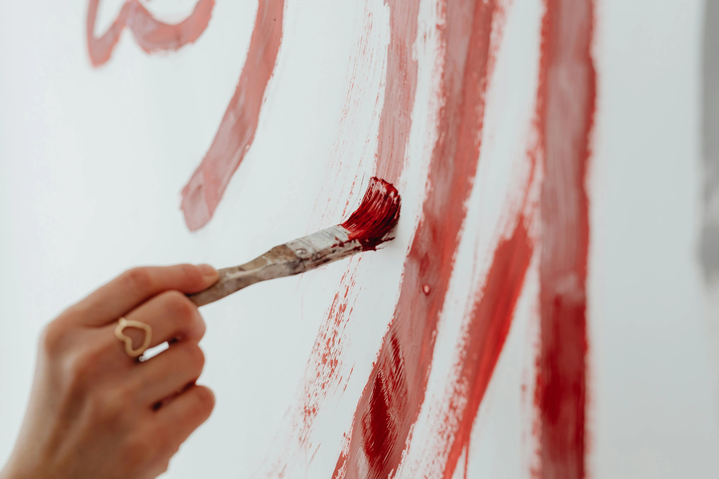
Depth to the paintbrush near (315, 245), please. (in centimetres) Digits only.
36.9

